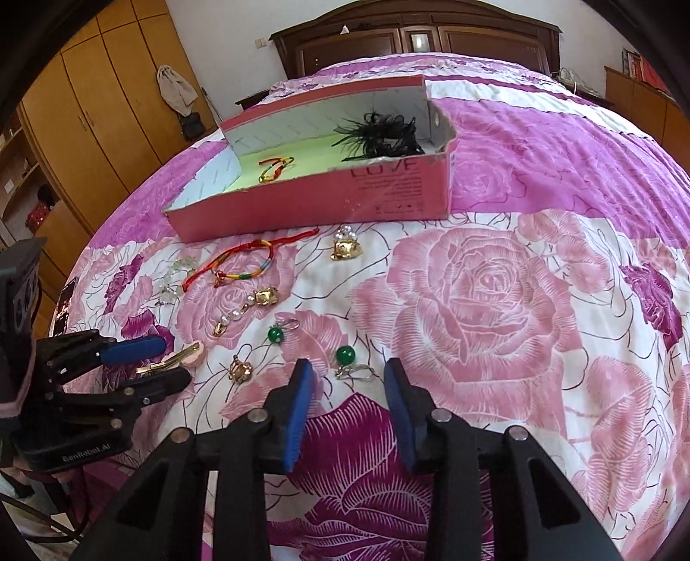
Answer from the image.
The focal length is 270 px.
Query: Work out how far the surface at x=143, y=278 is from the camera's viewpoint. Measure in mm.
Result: 226 millimeters
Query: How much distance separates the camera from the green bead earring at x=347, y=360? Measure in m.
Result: 0.125 meters
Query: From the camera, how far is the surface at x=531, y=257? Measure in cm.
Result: 13.4 centimeters
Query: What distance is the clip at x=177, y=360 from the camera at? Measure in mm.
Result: 150 millimeters
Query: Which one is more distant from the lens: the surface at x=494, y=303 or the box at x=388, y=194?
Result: the box at x=388, y=194
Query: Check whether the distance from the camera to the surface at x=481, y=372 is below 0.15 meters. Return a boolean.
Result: true
